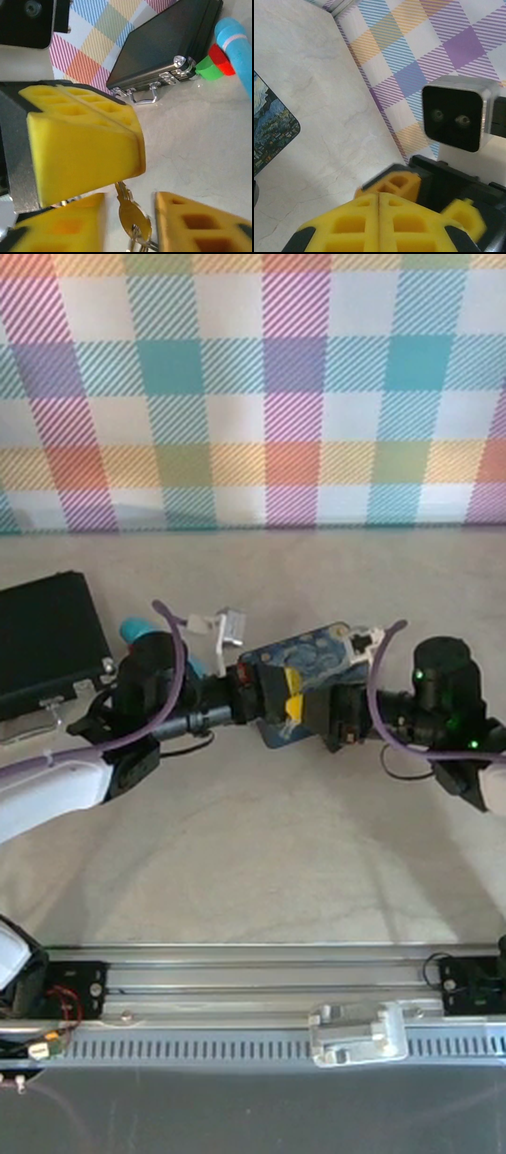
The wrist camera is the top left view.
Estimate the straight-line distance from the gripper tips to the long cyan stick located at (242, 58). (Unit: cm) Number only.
29.1
